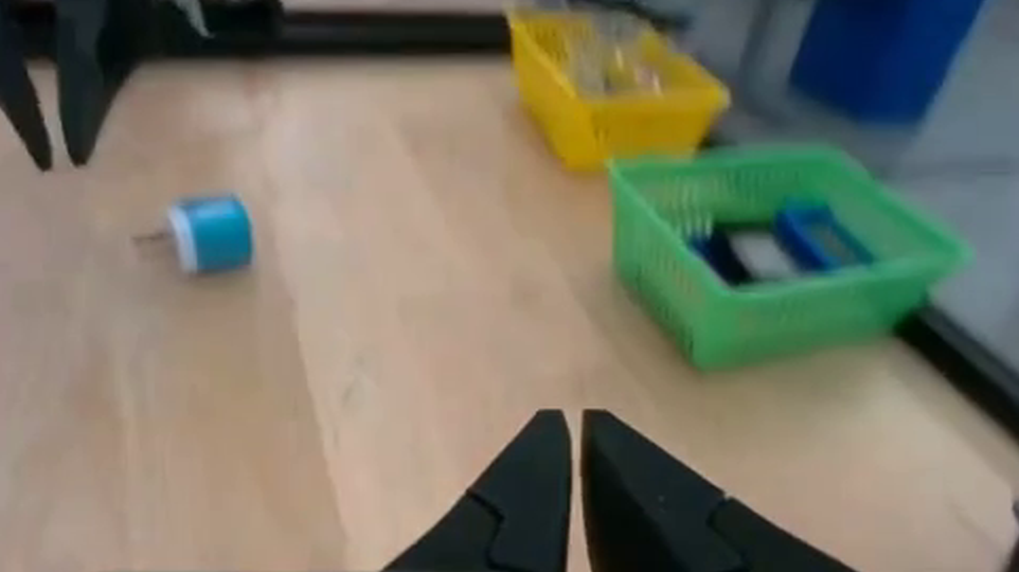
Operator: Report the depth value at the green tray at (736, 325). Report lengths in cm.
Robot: 29.9 cm
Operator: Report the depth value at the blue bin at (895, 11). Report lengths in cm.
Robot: 249.2 cm
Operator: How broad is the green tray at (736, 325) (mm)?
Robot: 165 mm
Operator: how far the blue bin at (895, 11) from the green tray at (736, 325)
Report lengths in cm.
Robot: 279.8 cm
